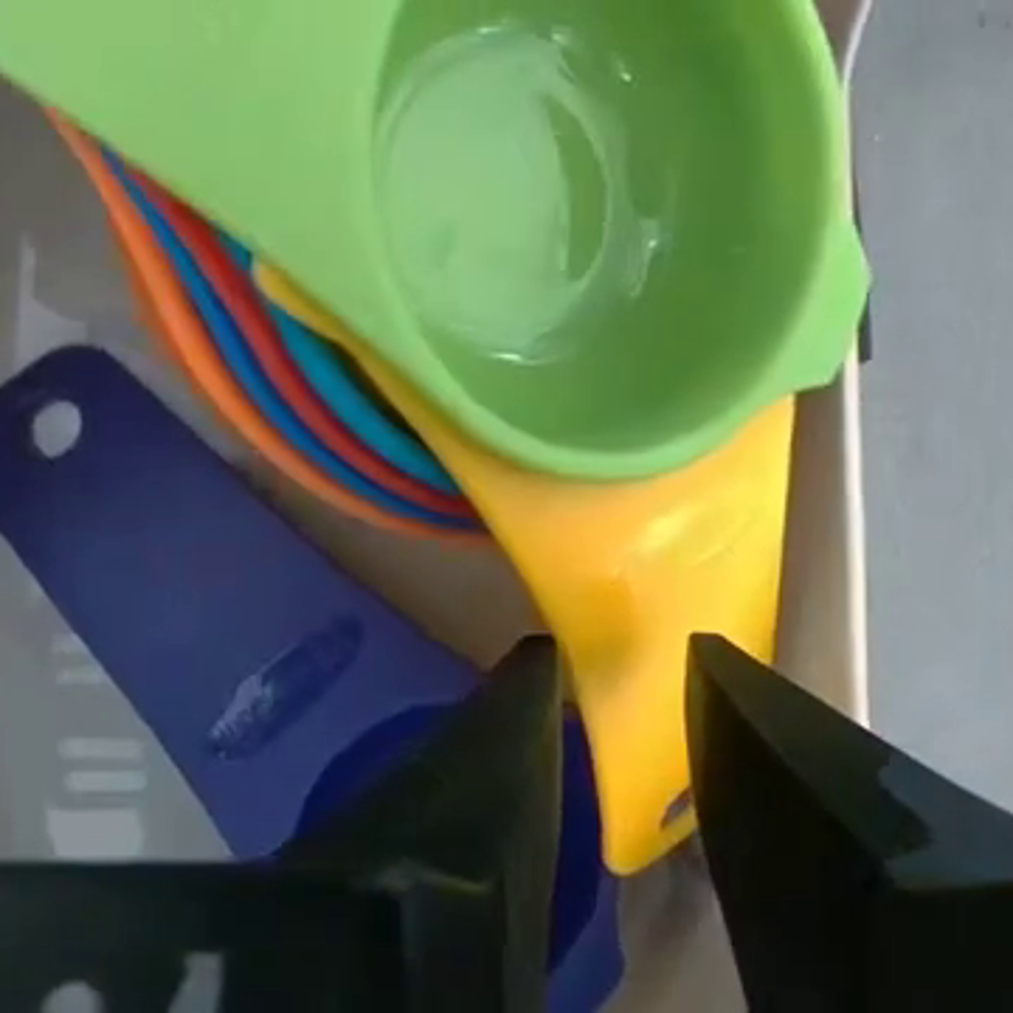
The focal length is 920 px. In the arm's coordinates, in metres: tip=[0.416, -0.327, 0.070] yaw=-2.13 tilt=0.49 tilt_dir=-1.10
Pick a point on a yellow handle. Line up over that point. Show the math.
Yellow handle: pixel (654, 634)
Where the gripper would land: (627, 664)
Gap right in the picture ≈ 0.003 m
Gap up in the picture ≈ 0.004 m
Picture right, in the arm's axes = (cos(yaw), sin(yaw)) = (cos(-2.13), sin(-2.13)) = (-0.531, -0.848)
Picture up, in the arm's axes = (-sin(yaw), cos(yaw)) = (0.848, -0.531)
Move = gap right × picture right + gap up × picture up = 0.003 × (-0.531, -0.848) + 0.004 × (0.848, -0.531) = (0.002, -0.005) m
New position = tip + move = (0.416, -0.327) + (0.002, -0.005) = (0.418, -0.332) m
Distance to move = √(0.002² + (-0.005)²) = 0.005 m
Lined up to begin with (within 0.02 m)? 0.005 < 0.02, so yes
